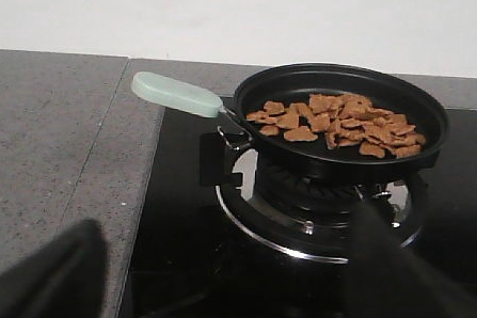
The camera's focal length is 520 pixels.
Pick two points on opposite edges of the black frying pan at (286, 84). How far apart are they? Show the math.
Physical size: about 19.9 cm
Edge pixels: (171, 107), (446, 135)
Size in the image = sqrt((446 - 171)^2 + (135 - 107)^2) = 276 px
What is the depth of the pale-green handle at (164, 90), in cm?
35.2
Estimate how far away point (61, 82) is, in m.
0.60
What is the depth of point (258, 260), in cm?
37.9
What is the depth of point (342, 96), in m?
0.47
